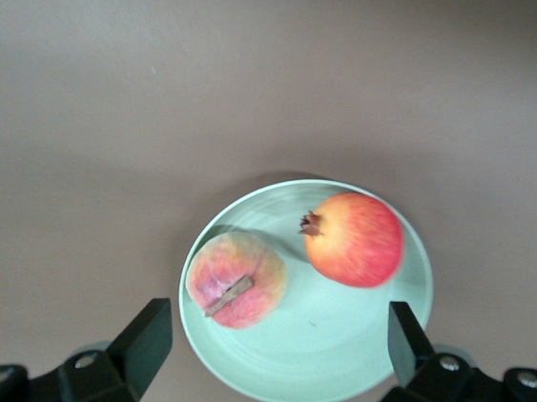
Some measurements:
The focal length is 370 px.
Give the horizontal offset in the image from the fingertips to the plate at (x=315, y=364). Measure in cm. Answer in a sentence.
The left/right displacement of the plate at (x=315, y=364) relative to the tool tip is 2.0 centimeters to the right.
What is the distance between the camera and the plate at (x=315, y=364)? Measure in cm. Answer in a sentence.
The camera's distance to the plate at (x=315, y=364) comes out to 37.0 centimeters.
